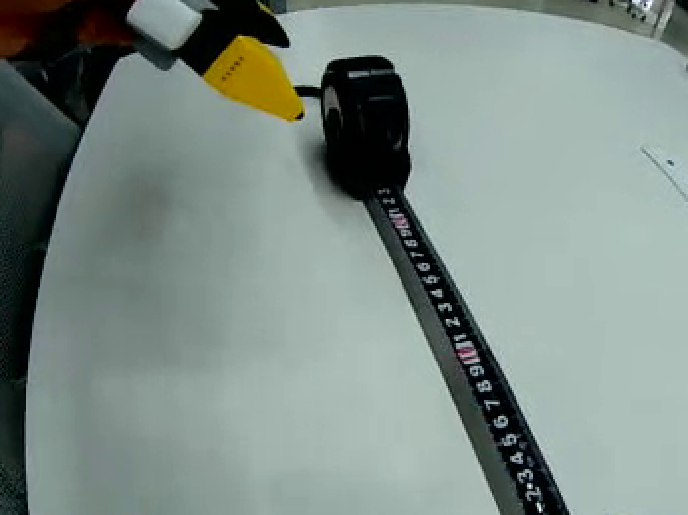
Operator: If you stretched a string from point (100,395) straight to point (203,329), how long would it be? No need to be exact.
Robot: About 8 cm apart.
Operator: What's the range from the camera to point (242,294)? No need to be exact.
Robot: Roughly 25 cm.
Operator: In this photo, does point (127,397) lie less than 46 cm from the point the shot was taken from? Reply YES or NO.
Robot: YES
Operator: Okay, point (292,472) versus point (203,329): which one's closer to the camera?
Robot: Point (292,472), I think.
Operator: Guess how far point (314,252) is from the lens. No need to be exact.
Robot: 27 cm, roughly.
